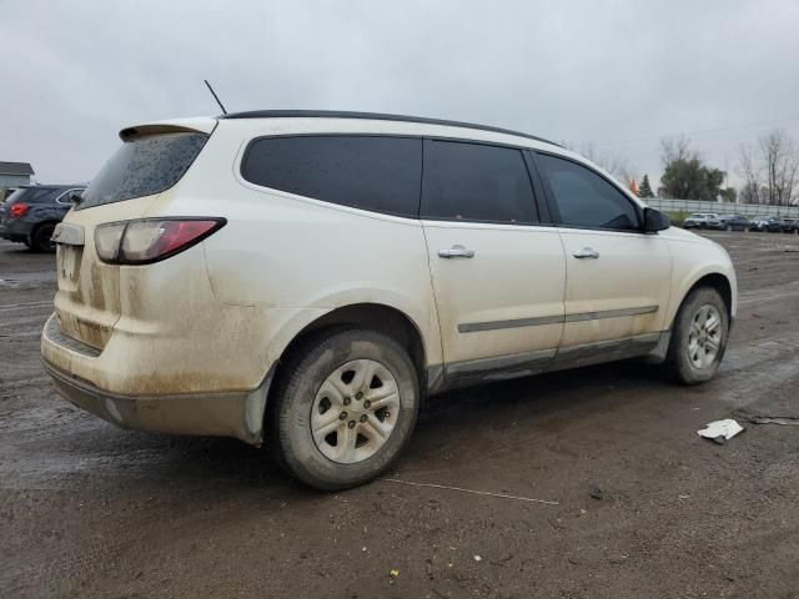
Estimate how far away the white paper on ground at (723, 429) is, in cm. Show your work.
Edge pixels: (701, 437), (739, 423)
Actual span ≈ 26.0 cm
Apparent span = √((739 - 701)² + (437 - 423)²) = 40 px
Focal length ≈ 630 px
Depth = focal length · actual span / apparent span = 630 · 26.0 / 40 = 409.5 cm
